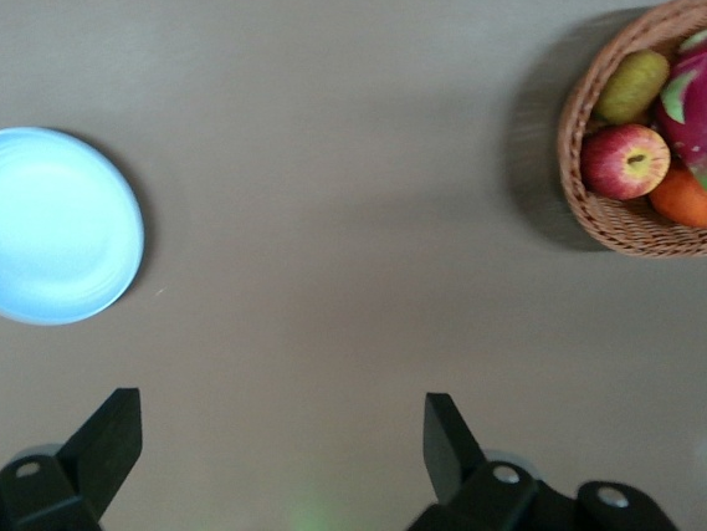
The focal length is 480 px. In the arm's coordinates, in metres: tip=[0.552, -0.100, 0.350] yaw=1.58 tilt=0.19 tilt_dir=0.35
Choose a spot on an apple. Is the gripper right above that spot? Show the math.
Apple: at (625, 158)
Where the gripper would land: (280, 208)
Error right in the image ≈ 0.311 m
Error up in the image ≈ 0.051 m
Image right, in the arm's axes = (cos(yaw), sin(yaw)) = (cos(1.58), sin(1.58)) = (-0.009, 1.000)
Image up, in the arm's axes = (-sin(yaw), cos(yaw)) = (-1.000, -0.009)
Move = error right × image right + error up × image up = 0.311 × (-0.009, 1.000) + 0.051 × (-1.000, -0.009) = (-0.054, 0.311) m
Goal = tip + move = (0.552, -0.100) + (-0.054, 0.311) = (0.498, 0.211) m
Length of the move = √((-0.054)² + 0.311²) = 0.316 m
Lined up (within 0.02 m)? 0.316 ≥ 0.02, so no
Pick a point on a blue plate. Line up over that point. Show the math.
Blue plate: at (37, 226)
Where the gripper would land: (280, 208)
Error right in the image ≈ -0.245 m
Error up in the image ≈ -0.010 m
Image right, in the arm's axes = (cos(yaw), sin(yaw)) = (cos(1.58), sin(1.58)) = (-0.009, 1.000)
Image up, in the arm's axes = (-sin(yaw), cos(yaw)) = (-1.000, -0.009)
Move = error right × image right + error up × image up = -0.245 × (-0.009, 1.000) + (-0.010) × (-1.000, -0.009) = (0.012, -0.245) m
Goal = tip + move = (0.552, -0.100) + (0.012, -0.245) = (0.564, -0.345) m
Length of the move = √(0.012² + (-0.245)²) = 0.245 m
Already lined up (within 0.02 m)? 0.245 ≥ 0.02, so no
